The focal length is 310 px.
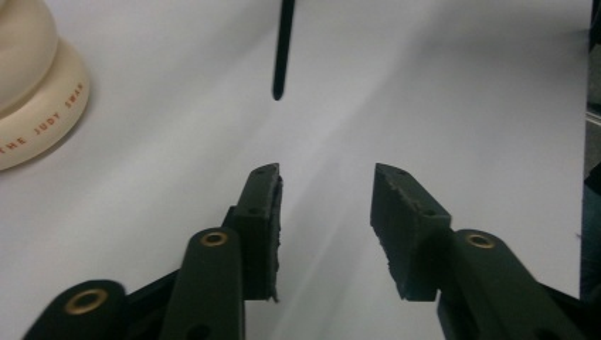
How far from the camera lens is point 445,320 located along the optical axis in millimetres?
69

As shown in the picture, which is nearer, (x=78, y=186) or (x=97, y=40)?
(x=78, y=186)

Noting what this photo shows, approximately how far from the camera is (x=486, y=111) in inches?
8.35

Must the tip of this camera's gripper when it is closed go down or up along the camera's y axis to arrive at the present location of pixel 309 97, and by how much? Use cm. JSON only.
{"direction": "up", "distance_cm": 5.5}

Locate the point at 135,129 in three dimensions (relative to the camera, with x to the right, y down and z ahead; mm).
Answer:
(-99, -24, 184)

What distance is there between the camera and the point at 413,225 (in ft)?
0.246

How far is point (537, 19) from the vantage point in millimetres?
276

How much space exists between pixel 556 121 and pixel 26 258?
0.324 m

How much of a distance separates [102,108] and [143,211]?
0.080m

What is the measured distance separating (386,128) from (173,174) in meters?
0.132

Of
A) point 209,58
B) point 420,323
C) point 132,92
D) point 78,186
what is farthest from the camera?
point 209,58

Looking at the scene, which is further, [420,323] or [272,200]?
[420,323]

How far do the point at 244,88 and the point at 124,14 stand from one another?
4.92 inches

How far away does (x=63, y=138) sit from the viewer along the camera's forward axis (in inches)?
7.00

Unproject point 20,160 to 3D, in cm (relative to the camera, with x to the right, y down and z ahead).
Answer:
(-14.4, -0.4, 15.8)

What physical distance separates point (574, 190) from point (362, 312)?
15.3 cm

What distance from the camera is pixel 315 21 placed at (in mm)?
250

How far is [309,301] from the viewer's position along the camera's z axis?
0.142m

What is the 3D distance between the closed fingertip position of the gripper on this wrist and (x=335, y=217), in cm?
5.5

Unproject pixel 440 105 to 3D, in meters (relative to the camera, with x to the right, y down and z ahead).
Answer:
(0.098, -0.044, 0.212)

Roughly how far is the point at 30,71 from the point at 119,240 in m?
0.090

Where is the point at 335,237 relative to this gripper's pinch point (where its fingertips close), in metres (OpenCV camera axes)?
(0.008, 0.028, 0.046)

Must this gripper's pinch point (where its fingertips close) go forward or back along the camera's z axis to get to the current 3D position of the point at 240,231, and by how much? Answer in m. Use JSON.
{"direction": "back", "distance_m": 0.038}

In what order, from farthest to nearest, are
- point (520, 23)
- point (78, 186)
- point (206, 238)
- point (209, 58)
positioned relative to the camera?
point (520, 23), point (209, 58), point (78, 186), point (206, 238)

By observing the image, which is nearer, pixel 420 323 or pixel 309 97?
pixel 420 323

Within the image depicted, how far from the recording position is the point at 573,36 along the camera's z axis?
0.265 meters

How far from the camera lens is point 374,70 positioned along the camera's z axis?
225 mm
